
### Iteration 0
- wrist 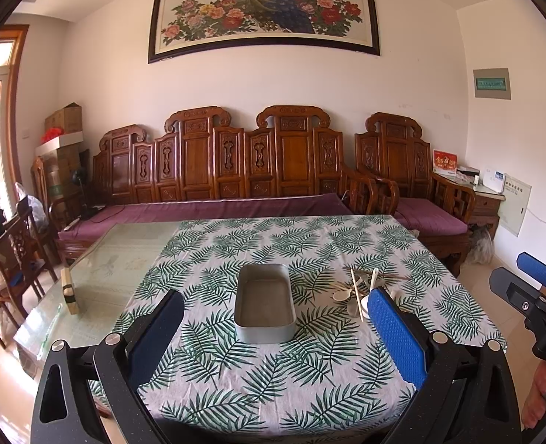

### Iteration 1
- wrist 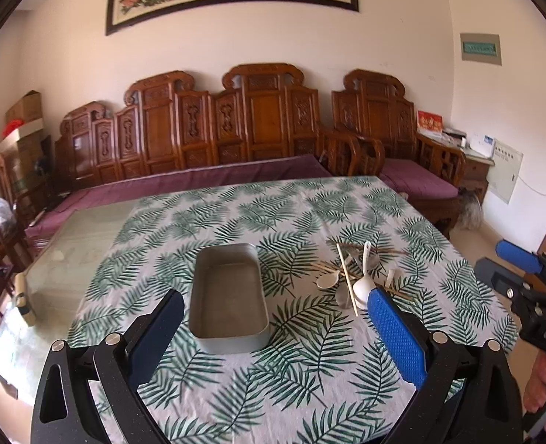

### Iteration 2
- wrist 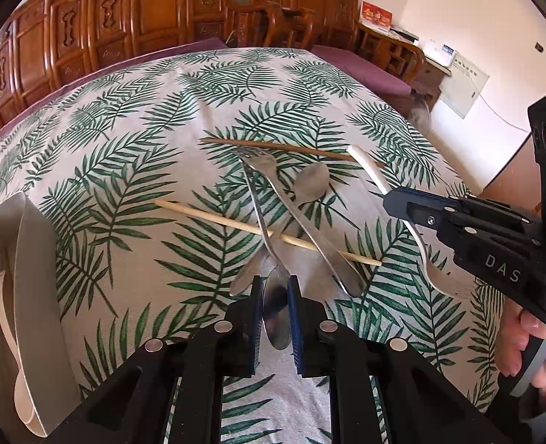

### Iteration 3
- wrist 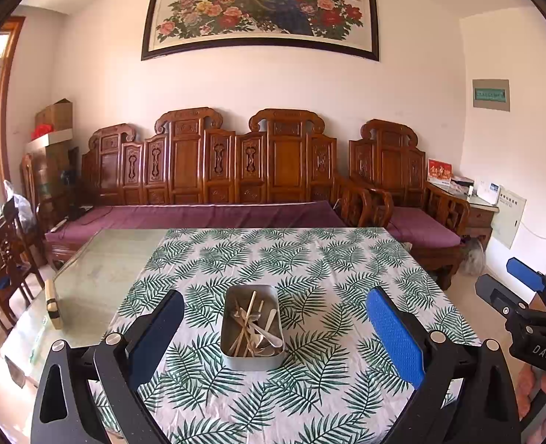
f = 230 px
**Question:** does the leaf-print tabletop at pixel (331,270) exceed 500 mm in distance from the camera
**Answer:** yep

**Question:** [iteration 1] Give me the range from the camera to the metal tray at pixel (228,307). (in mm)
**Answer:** around 384 mm

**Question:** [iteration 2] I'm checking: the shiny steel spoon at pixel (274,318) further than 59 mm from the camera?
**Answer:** yep

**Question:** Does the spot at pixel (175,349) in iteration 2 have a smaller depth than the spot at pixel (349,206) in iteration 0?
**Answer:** yep

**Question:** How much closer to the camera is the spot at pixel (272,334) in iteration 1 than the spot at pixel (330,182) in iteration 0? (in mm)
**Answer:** 1240 mm

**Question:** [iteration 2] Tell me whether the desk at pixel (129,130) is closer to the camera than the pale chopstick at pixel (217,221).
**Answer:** nope

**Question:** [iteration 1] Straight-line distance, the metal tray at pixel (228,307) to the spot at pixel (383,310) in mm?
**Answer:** around 339 mm

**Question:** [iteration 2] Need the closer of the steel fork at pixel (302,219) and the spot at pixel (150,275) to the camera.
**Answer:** the spot at pixel (150,275)

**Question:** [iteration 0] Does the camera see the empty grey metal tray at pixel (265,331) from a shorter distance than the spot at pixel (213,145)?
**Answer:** yep

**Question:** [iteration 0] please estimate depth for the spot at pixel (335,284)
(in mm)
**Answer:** around 570 mm

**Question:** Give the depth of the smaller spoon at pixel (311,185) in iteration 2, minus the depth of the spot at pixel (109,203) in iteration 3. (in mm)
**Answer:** -1309 mm

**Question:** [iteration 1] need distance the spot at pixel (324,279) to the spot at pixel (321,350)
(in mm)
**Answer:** around 149 mm

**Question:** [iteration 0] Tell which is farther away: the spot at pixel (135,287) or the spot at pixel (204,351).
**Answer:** the spot at pixel (135,287)

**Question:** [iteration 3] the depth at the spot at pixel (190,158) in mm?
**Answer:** around 1485 mm

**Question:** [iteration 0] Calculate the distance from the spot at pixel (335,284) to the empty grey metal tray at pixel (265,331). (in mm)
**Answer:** around 256 mm

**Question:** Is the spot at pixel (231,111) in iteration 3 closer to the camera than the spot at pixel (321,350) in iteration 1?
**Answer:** nope

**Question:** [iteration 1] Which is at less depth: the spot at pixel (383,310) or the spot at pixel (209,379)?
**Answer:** the spot at pixel (383,310)

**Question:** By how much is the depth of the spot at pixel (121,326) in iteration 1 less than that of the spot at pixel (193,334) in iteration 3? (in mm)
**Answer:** 117 mm

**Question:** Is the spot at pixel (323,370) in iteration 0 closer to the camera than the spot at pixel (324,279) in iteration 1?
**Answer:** yep

